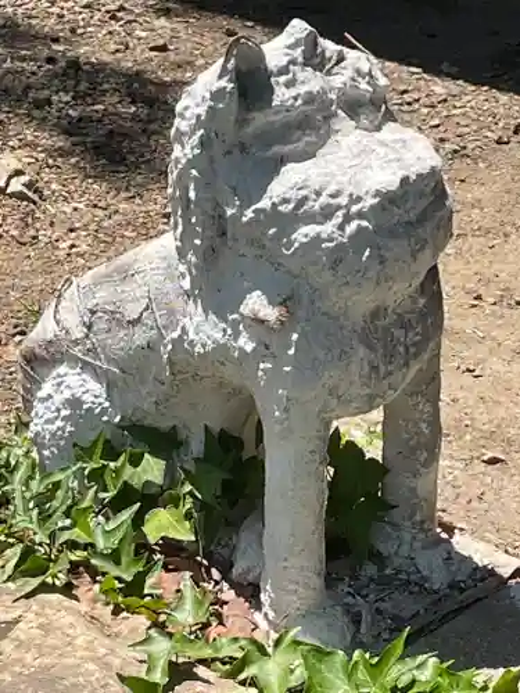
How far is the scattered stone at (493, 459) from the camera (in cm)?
476.2
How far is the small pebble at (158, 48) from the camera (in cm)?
752.3
